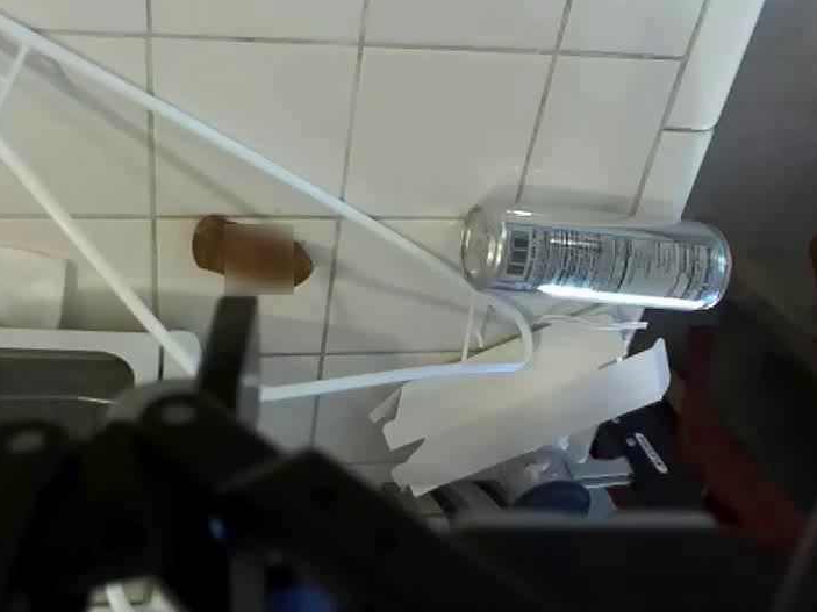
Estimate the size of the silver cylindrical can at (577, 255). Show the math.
Actual span ≈ 17.1 cm
Edges: (461, 245), (729, 270)
Span in pixels = √((729 − 461)² + (270 − 245)²) = 269 px
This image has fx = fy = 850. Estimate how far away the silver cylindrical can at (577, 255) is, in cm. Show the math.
Depth = focal length × actual span ÷ span in pixels = 850 × 17.1 ÷ 269 = 54.0 cm
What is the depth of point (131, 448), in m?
0.112
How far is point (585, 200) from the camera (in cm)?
54.6
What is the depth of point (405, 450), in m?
0.618
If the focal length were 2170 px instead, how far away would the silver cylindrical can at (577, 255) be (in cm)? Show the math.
Depth = focal length × actual span ÷ span in pixels = 2170 × 17.1 ÷ 269 = 137.9 cm
